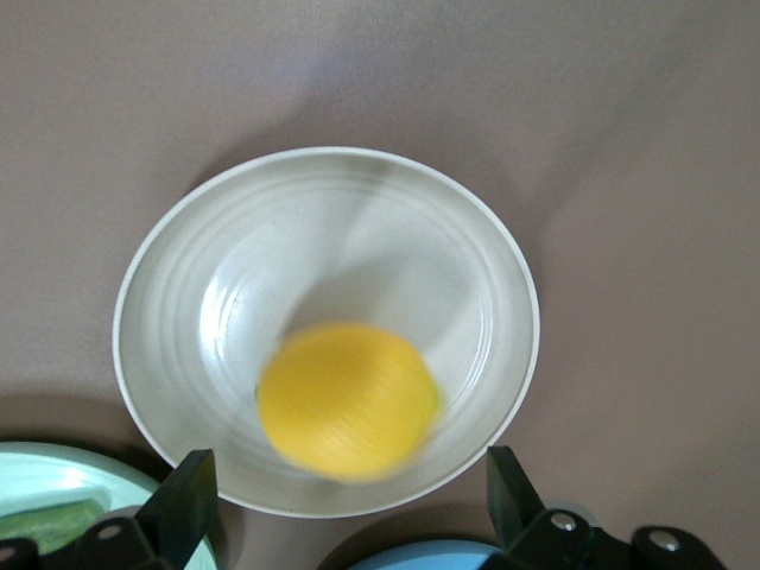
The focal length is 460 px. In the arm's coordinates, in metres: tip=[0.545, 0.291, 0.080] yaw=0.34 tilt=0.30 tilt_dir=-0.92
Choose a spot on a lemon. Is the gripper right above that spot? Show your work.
Lemon: pixel (347, 392)
Where the gripper would land: (348, 394)
Error right in the image ~ -0.001 m
Error up in the image ~ 0.000 m
Image right, in the arm's axes = (cos(yaw), sin(yaw)) = (cos(0.34), sin(0.34)) = (0.943, 0.333)
Image up, in the arm's axes = (-sin(yaw), cos(yaw)) = (-0.333, 0.943)
Move = error right * image right + error up * image up = -0.001 * (0.943, 0.333) + 0.000 * (-0.333, 0.943) = (-0.001, 0.000) m
Target = tip + move = (0.545, 0.291) + (-0.001, 0.000) = (0.544, 0.291) m
Length of the move = sqrt((-0.001)**2 + 0.000**2) = 0.001 m
Lined up (within 0.02 m)? 0.001 < 0.02, so yes
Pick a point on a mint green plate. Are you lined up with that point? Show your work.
Mint green plate: pixel (43, 475)
Where the gripper would land: (348, 394)
Error right in the image ~ -0.165 m
Error up in the image ~ -0.068 m
Image right, in the arm's axes = (cos(yaw), sin(yaw)) = (cos(0.34), sin(0.34)) = (0.943, 0.333)
Image up, in the arm's axes = (-sin(yaw), cos(yaw)) = (-0.333, 0.943)
Move = error right * image right + error up * image up = -0.165 * (0.943, 0.333) + (-0.068) * (-0.333, 0.943) = (-0.133, -0.119) m
Target = tip + move = (0.545, 0.291) + (-0.133, -0.119) = (0.412, 0.172) m
Length of the move = sqrt((-0.133)**2 + (-0.119)**2) = 0.178 m
Lined up (within 0.02 m)? 0.178 >= 0.02, so no
